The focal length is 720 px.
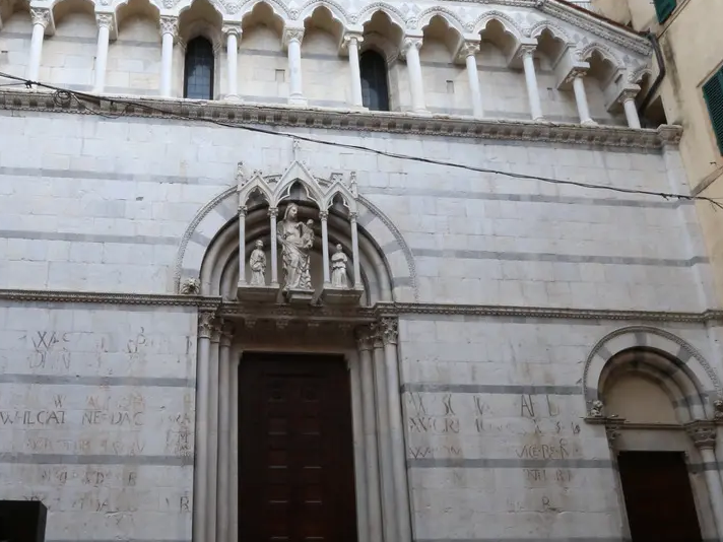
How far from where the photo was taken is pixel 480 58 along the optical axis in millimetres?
15136

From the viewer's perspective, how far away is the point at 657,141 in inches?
573

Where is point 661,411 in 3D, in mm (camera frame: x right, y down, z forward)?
(4931, 2407, 12577)

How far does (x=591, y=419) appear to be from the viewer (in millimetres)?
11578

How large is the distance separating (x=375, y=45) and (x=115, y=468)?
9614mm

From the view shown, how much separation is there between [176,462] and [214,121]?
19.4 feet

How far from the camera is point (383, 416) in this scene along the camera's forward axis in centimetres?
1109

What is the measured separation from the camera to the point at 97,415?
31.9 ft

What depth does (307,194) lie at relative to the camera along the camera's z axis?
1216 centimetres

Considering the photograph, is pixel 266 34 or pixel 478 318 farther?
pixel 266 34

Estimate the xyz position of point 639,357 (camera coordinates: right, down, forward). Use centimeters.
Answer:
(455, 151, 1261)

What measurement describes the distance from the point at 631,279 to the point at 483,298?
8.97 ft

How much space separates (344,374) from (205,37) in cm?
711

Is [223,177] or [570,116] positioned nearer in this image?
[223,177]

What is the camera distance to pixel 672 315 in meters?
12.9

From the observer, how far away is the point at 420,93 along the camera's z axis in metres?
13.8

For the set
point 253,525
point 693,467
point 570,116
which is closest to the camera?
point 253,525

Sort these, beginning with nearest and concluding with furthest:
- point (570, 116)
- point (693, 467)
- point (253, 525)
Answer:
point (253, 525) → point (693, 467) → point (570, 116)

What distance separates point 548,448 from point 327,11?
883 centimetres

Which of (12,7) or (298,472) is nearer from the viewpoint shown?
(298,472)

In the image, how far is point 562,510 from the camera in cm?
1088

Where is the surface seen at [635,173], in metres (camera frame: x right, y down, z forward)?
(4.87, -1.70, 14.17)

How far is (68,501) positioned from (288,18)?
9.35 m
